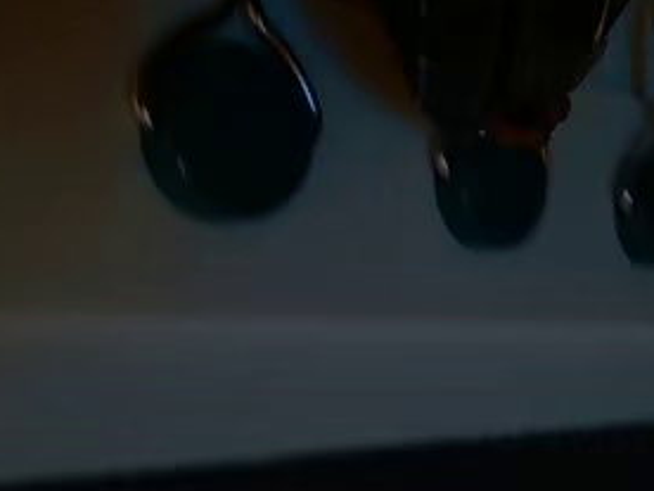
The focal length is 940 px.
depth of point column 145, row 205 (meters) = 0.105
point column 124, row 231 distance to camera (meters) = 0.101
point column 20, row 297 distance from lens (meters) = 0.103
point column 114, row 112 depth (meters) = 0.102
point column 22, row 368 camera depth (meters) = 0.107
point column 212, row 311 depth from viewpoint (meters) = 0.111
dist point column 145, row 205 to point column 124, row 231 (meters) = 0.005
